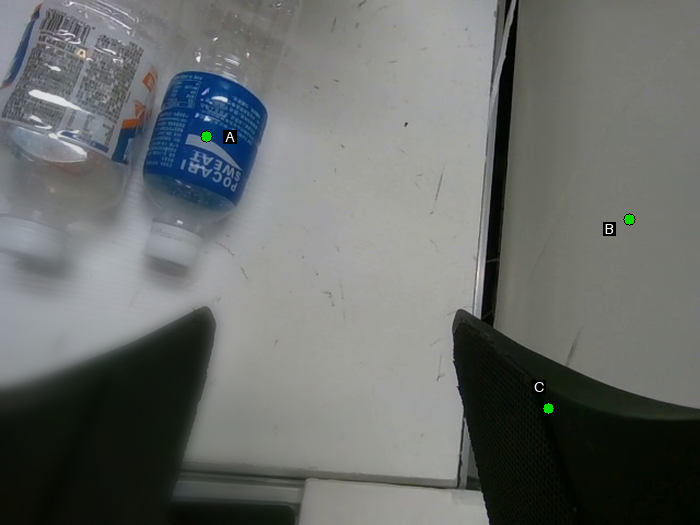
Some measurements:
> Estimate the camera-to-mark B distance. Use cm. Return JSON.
{"result_cm": 36.5}
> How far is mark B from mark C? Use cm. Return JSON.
{"result_cm": 36.1}
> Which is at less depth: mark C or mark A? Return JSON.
{"result": "mark C"}
